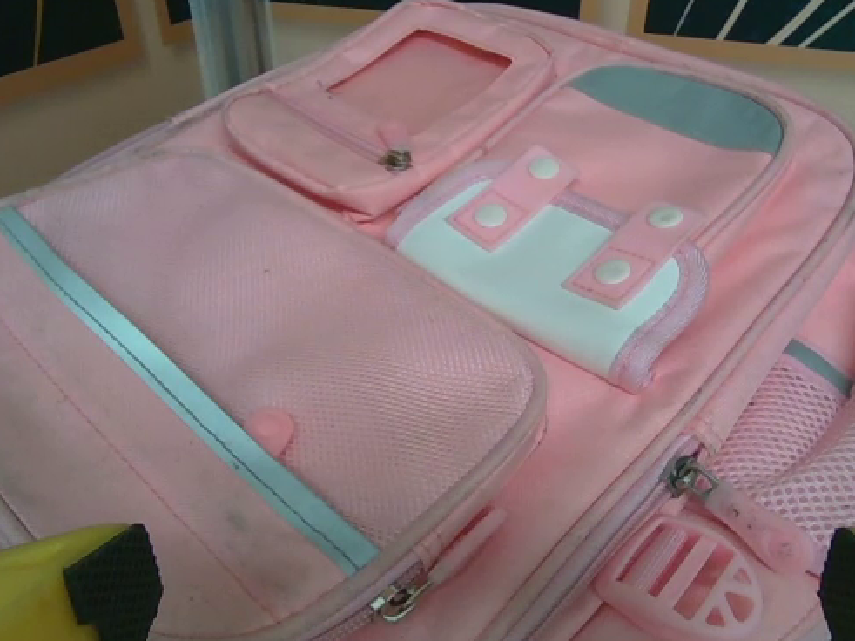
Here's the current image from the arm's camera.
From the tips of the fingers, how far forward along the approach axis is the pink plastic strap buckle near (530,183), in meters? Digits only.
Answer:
0.208
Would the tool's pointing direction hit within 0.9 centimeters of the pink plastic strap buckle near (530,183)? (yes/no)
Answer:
No
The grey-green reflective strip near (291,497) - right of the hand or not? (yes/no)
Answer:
No
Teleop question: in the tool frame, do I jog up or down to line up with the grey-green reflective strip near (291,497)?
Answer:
down
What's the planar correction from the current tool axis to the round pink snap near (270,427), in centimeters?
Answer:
left by 6.1, then down by 4.5
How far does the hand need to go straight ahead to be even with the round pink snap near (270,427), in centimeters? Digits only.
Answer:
9.2
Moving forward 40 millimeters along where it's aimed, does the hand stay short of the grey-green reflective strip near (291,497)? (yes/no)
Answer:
Yes
